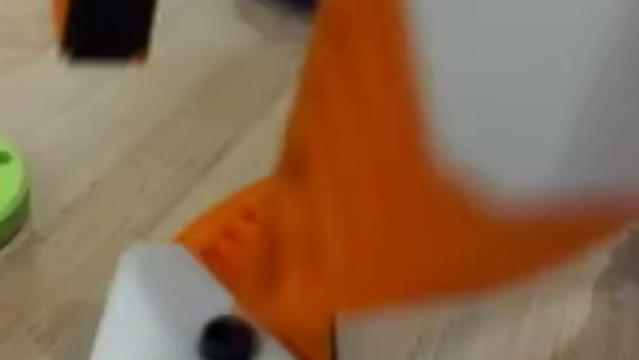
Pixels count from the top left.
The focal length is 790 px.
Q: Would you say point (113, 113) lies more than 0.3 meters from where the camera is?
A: Yes.
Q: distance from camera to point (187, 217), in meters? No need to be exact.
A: 0.40 meters.
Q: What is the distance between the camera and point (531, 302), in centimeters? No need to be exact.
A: 41 centimeters.
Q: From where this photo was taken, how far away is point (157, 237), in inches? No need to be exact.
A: 15 inches.
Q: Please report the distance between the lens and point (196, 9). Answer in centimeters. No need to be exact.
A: 56 centimeters.
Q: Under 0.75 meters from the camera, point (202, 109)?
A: Yes.
